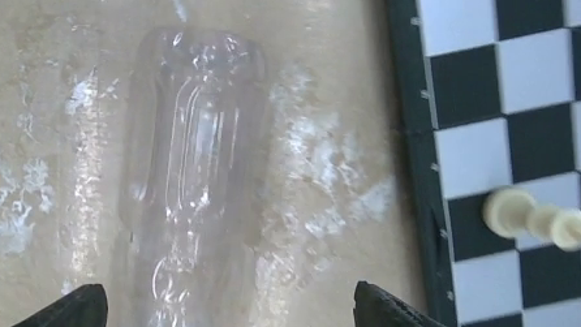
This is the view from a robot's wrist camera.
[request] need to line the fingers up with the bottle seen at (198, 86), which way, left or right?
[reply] Left.
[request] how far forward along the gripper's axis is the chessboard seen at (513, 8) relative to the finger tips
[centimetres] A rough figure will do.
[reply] 16 centimetres.
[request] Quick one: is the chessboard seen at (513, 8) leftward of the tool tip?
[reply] No.
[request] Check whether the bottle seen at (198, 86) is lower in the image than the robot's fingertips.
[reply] No.
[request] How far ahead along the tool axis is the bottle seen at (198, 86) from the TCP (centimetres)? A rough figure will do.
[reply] 15 centimetres.
